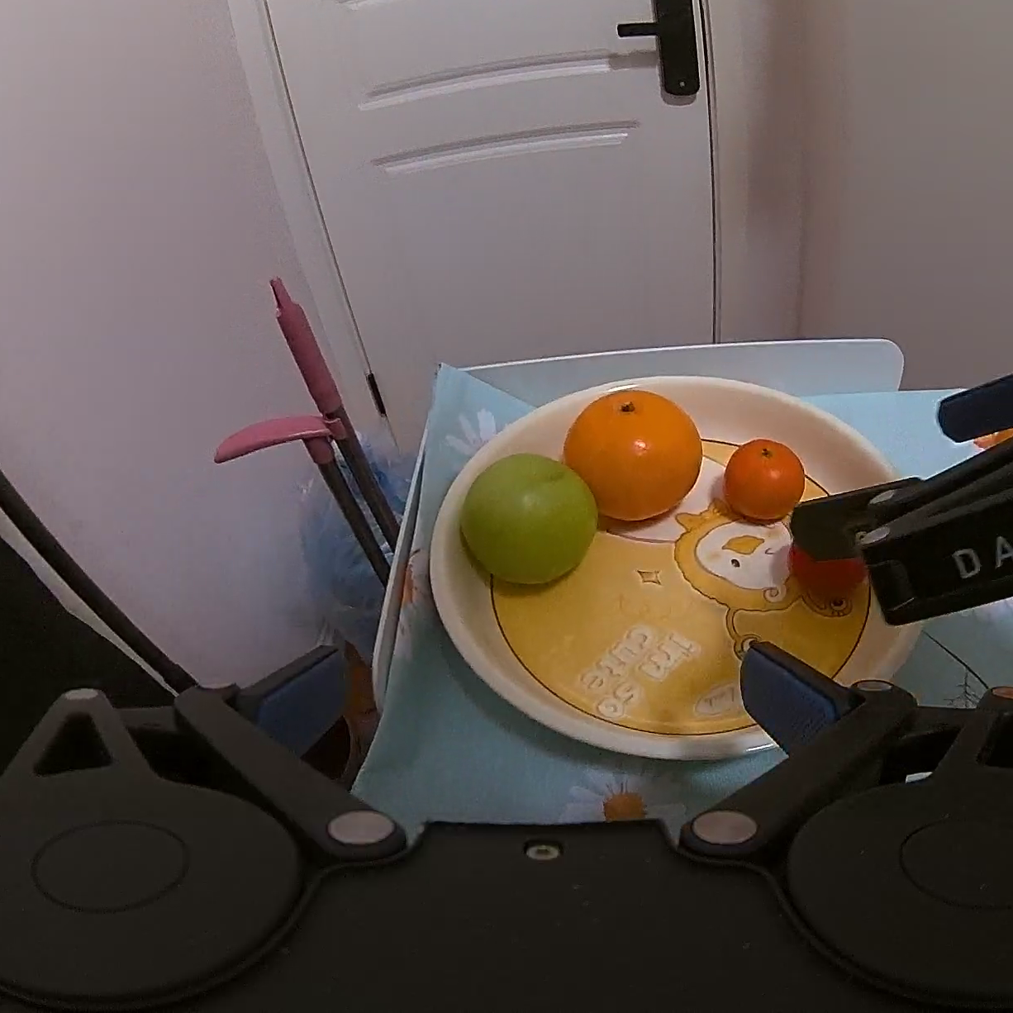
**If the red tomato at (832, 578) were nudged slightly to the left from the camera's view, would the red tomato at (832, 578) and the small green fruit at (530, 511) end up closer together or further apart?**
Closer together.

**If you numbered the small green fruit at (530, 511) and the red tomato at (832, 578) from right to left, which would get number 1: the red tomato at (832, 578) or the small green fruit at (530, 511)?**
The red tomato.

